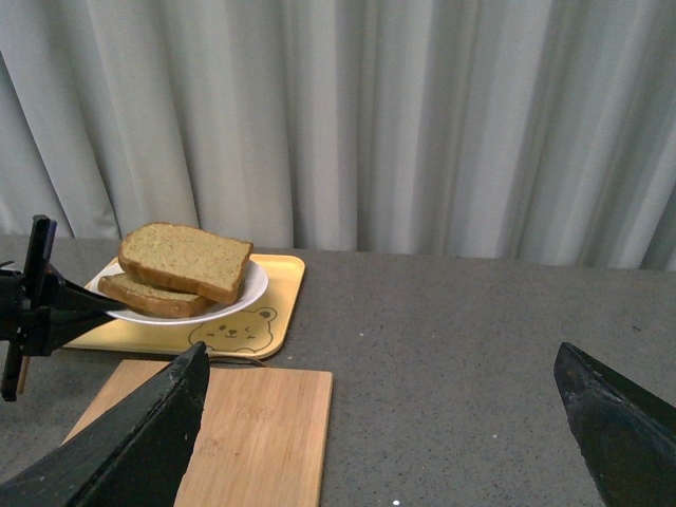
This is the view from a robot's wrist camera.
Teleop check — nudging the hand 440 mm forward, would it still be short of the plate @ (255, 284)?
No.
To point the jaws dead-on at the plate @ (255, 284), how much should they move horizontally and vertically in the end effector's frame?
Left by 108 mm, down by 206 mm.
